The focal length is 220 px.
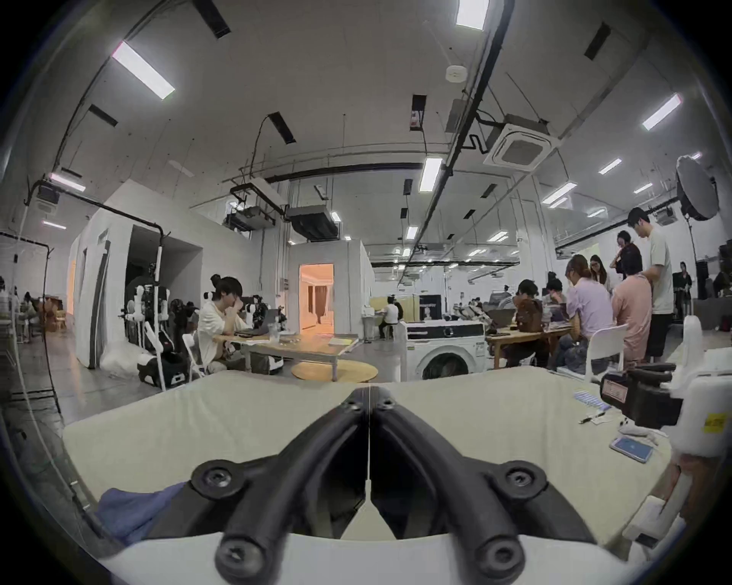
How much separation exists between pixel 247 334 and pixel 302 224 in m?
4.574

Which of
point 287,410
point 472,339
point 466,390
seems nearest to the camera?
point 287,410

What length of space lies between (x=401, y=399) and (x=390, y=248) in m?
8.199

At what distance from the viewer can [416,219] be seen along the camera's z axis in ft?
28.823

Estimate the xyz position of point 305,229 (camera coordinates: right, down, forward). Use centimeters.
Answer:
(-168.9, -175.8, 568.5)

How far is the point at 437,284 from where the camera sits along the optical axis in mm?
8198

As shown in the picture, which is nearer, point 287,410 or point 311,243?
point 287,410

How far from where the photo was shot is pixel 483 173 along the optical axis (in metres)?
5.728

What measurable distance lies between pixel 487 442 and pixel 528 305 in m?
1.357

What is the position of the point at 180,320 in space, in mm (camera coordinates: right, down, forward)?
(-3727, 544, 3296)

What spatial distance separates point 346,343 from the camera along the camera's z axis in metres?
1.445

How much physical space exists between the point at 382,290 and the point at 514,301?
21.279ft

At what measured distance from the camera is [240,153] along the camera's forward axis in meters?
4.587

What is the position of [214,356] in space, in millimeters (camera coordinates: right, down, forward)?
(-1209, 500, 1406)

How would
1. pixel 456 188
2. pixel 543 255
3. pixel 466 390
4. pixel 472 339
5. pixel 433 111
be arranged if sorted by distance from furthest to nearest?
pixel 456 188, pixel 543 255, pixel 433 111, pixel 472 339, pixel 466 390

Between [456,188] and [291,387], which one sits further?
[456,188]

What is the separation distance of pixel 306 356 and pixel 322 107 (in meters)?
5.055

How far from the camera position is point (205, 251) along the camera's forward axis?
4.016m

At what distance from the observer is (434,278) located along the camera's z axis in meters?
8.282

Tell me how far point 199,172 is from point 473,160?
27.968 feet

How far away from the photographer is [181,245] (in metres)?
3.540

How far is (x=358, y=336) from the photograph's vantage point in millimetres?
6285

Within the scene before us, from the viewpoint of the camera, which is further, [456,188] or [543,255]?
[456,188]
